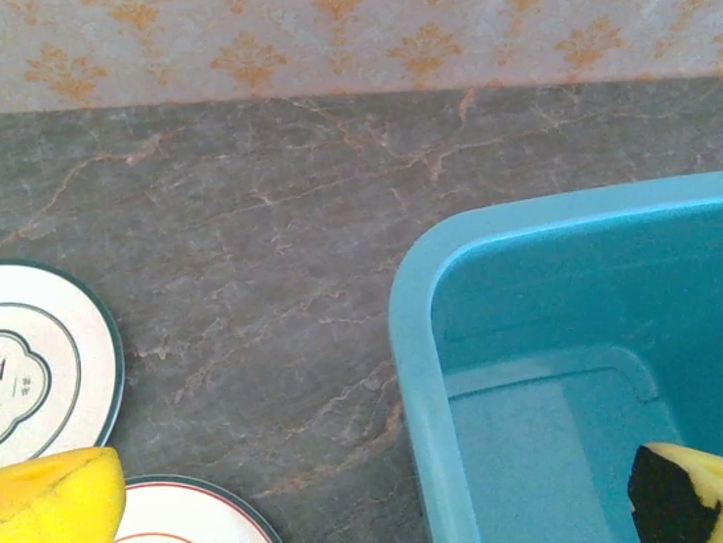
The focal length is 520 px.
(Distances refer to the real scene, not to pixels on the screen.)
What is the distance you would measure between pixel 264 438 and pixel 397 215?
0.190m

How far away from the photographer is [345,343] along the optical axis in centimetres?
36.3

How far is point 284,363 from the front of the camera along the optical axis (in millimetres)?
355

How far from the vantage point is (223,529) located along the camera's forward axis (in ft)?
0.988

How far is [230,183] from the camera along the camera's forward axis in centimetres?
41.2

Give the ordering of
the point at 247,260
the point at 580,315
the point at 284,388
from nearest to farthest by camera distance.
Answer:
1. the point at 580,315
2. the point at 284,388
3. the point at 247,260

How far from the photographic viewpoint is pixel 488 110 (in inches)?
17.84

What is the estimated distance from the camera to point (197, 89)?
0.435 meters

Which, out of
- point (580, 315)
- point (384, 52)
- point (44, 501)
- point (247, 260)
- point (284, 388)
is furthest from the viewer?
point (384, 52)

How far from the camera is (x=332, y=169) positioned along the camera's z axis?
42.1 centimetres

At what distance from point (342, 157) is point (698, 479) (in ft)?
1.244

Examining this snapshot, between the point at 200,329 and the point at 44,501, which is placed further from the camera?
the point at 200,329

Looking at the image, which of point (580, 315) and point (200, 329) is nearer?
point (580, 315)

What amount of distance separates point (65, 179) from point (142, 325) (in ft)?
0.468

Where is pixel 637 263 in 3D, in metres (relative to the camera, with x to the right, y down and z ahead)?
(0.133, -0.004, 0.249)

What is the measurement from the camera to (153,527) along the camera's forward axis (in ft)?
0.997

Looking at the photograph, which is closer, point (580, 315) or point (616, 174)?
point (580, 315)

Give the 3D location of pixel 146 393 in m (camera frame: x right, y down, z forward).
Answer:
(-0.142, 0.081, 0.343)

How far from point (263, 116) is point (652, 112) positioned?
341 mm

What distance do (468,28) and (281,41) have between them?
5.81 inches

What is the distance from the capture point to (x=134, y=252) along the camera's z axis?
0.384 m

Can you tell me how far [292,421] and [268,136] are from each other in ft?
0.758

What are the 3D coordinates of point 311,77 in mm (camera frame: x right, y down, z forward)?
(-42, -162, 439)
